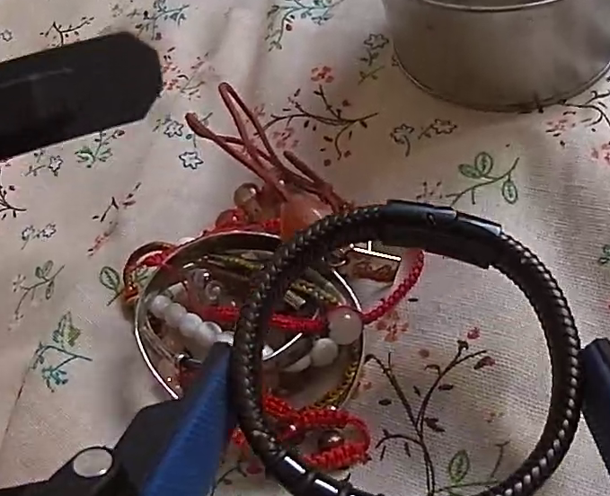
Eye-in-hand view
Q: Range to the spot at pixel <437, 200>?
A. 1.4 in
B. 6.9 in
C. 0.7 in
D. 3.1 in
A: B.
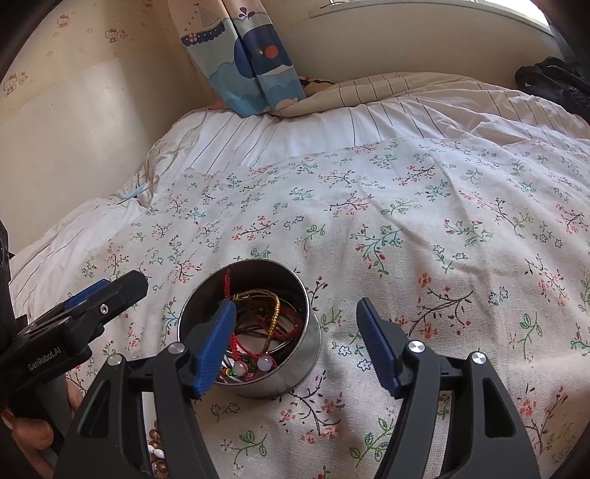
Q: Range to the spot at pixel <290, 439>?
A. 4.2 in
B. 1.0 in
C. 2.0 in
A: A.
